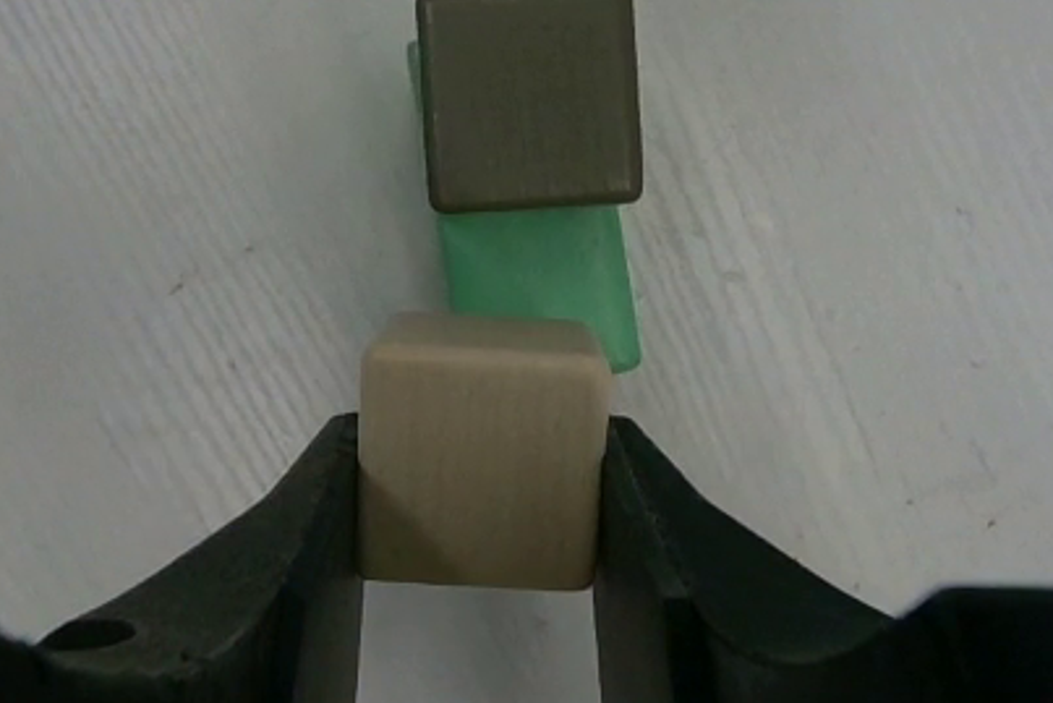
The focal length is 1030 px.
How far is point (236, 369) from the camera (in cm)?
19.1
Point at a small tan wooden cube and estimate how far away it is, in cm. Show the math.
Pixel: (484, 411)
Edge pixels: (358, 445), (601, 457)
Span in pixels = √((601 - 358)² + (457 - 445)²) = 243 px
Real span ≈ 2.9 cm
Distance from the camera = focal length × real span / span in pixels = 1030 × 2.9 / 243 = 12.3 cm
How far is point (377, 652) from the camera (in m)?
0.196
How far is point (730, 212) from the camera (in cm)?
19.6
